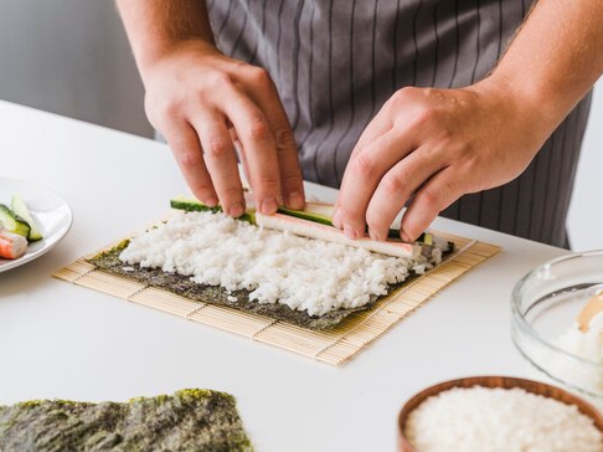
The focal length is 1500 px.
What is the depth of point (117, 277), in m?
1.060
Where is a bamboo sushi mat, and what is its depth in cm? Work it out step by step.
Position in the image: (292, 333)
Edge pixels: (57, 277), (496, 251)
Size in the image = sqrt((496 - 57)**2 + (277 - 251)**2) = 440 px
Real size ~ 29.5 cm
Depth = focal length * real size / size in the image = 1500 * 29.5 / 440 = 100.6 cm
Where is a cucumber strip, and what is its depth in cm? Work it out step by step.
Position in the image: (305, 214)
Edge pixels: (171, 201), (432, 236)
Size in the image = sqrt((432 - 171)**2 + (236 - 201)**2) = 263 px
Real size ~ 19.4 cm
Depth = focal length * real size / size in the image = 1500 * 19.4 / 263 = 110.6 cm
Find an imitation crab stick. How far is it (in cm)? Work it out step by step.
Position in the image: (335, 235)
Edge pixels: (254, 216), (418, 253)
Size in the image = sqrt((418 - 254)**2 + (253 - 216)**2) = 168 px
Real size ~ 12.2 cm
Depth = focal length * real size / size in the image = 1500 * 12.2 / 168 = 108.9 cm
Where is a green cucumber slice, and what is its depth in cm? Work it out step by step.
Position in the image: (25, 216)
Edge pixels: (14, 195), (37, 240)
Size in the image = sqrt((37 - 14)**2 + (240 - 195)**2) = 51 px
Real size ~ 3.8 cm
Depth = focal length * real size / size in the image = 1500 * 3.8 / 51 = 111.8 cm
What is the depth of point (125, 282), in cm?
105.2
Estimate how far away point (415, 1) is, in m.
1.235
